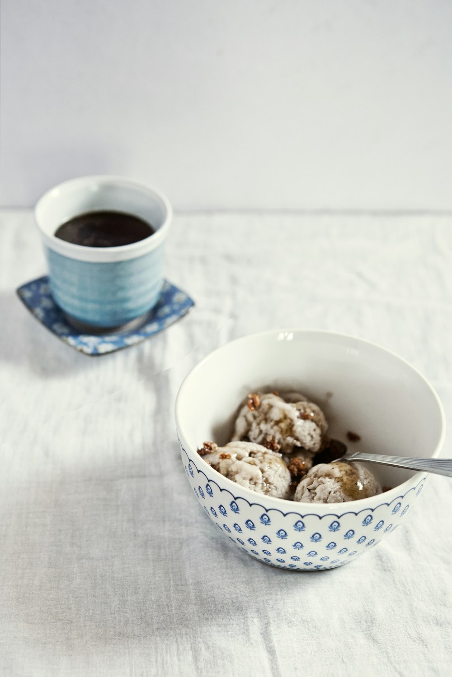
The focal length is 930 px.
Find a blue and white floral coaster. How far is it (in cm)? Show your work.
Pixel: (102, 342)
Opposite edges: (35, 316), (182, 316)
Size in pixels = 182 − 35 = 147 px
Real size ≈ 10.4 cm
Depth = focal length × real size ÷ size in pixels = 930 × 10.4 ÷ 147 = 65.8 cm
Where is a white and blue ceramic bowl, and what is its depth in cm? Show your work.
Pixel: (346, 406)
Opposite edges: (180, 445), (444, 433)
Size in pixels = √((444 − 180)² + (445 − 433)²) = 264 px
Real size ≈ 14.4 cm
Depth = focal length × real size ÷ size in pixels = 930 × 14.4 ÷ 264 = 50.7 cm
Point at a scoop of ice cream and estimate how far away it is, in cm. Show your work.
Pixel: (281, 422)
Opposite edges: (237, 417), (326, 427)
Size in pixels = √((326 − 237)² + (427 − 417)²) = 90 px
Real size ≈ 5.0 cm
Depth = focal length × real size ÷ size in pixels = 930 × 5.0 ÷ 90 = 51.7 cm
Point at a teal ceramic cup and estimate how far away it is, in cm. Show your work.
Pixel: (104, 268)
Opposite edges: (98, 176), (110, 329)
Size in pixels = √((110 − 98)² + (329 − 176)²) = 153 px
Real size ≈ 10.4 cm
Depth = focal length × real size ÷ size in pixels = 930 × 10.4 ÷ 153 = 63.2 cm
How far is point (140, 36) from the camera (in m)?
0.653
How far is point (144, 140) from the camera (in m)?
0.718
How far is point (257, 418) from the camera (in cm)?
51.7
